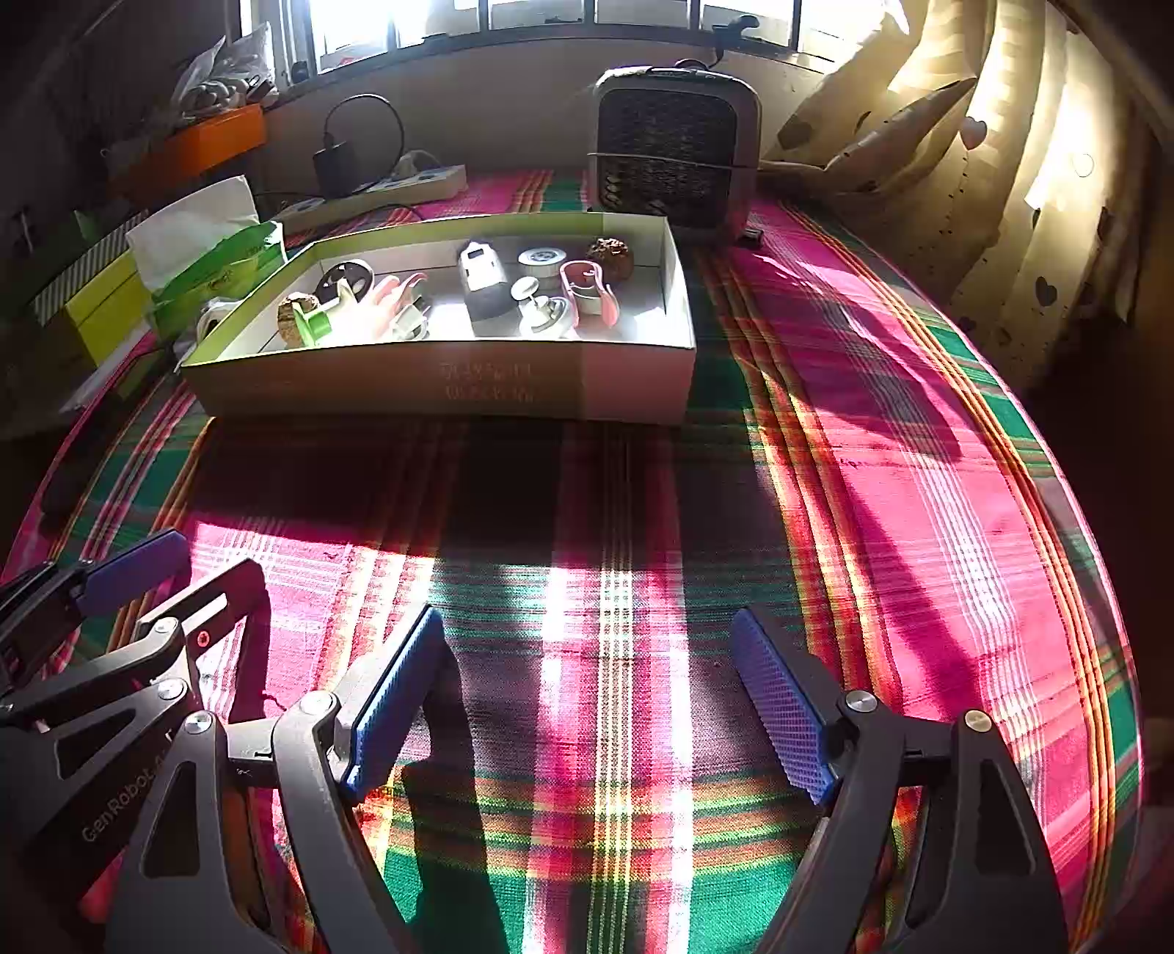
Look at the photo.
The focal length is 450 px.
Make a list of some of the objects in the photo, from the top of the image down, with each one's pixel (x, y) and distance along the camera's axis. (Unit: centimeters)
1. grey space heater: [680, 145]; 22.1 cm
2. black power adapter: [337, 172]; 36.1 cm
3. white power strip: [441, 183]; 37.5 cm
4. black tape roll: [359, 275]; 21.9 cm
5. white plastic knob: [525, 288]; 17.6 cm
6. pink plastic clip: [585, 290]; 20.8 cm
7. pink plastic clip: [391, 296]; 20.8 cm
8. shallow cardboard box: [640, 370]; 14.6 cm

